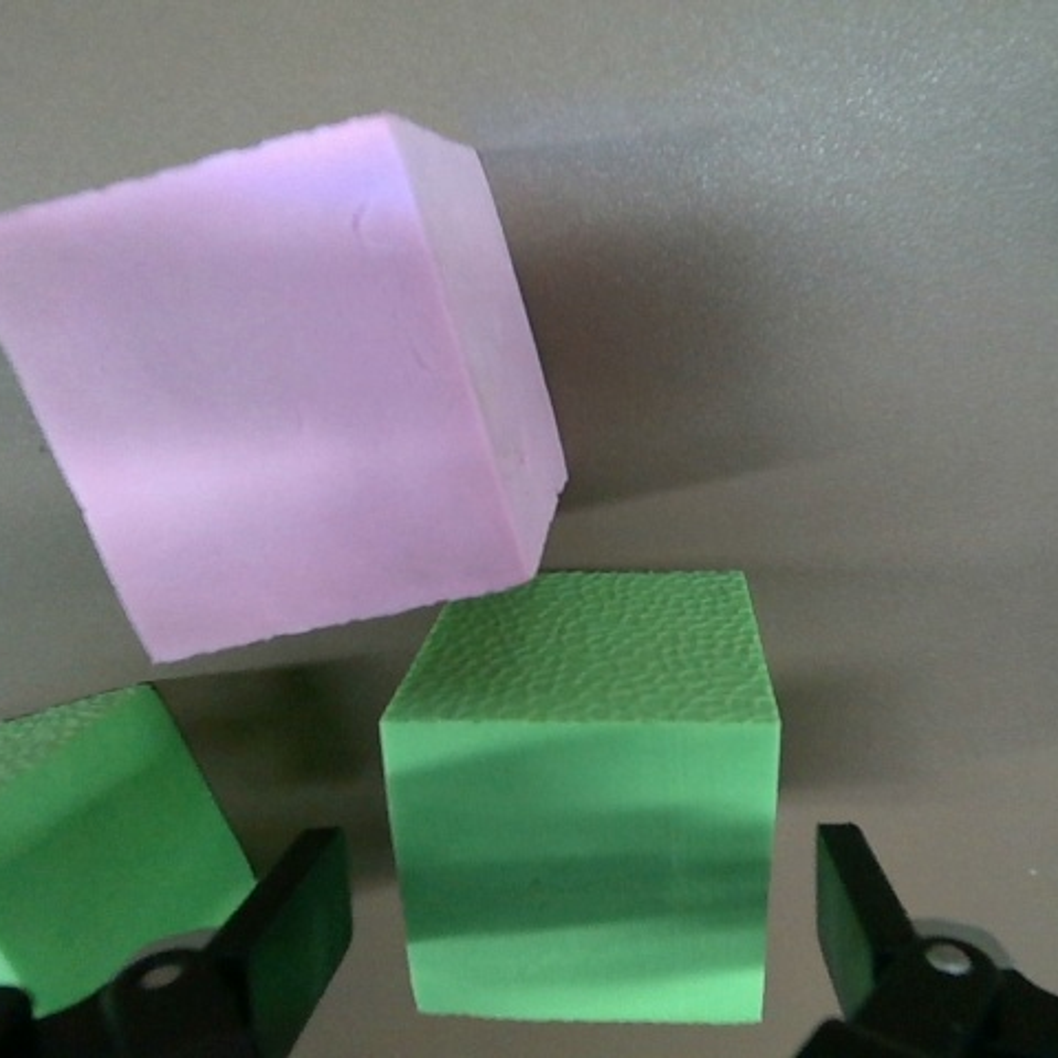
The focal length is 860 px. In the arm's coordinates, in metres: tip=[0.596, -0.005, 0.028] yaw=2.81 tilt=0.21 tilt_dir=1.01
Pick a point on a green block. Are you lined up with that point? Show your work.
Green block: at (585, 805)
Going straight down, the gripper lands at: (584, 842)
Gap right in the picture ≈ 0.004 m
Gap up in the picture ≈ 0.027 m
Picture right, in the arm's axes = (cos(yaw), sin(yaw)) = (cos(2.81), sin(2.81)) = (-0.946, 0.326)
Picture up, in the arm's axes = (-sin(yaw), cos(yaw)) = (-0.326, -0.946)
Move = gap right · picture right + gap up · picture up = 0.004 · (-0.946, 0.326) + 0.027 · (-0.326, -0.946) = (-0.013, -0.024) m
Goal = tip + move = (0.596, -0.005) + (-0.013, -0.024) = (0.583, -0.029) m
Distance to move = √((-0.013)² + (-0.024)²) = 0.027 m
Lined up (within 0.02 m)? 0.027 ≥ 0.02, so no
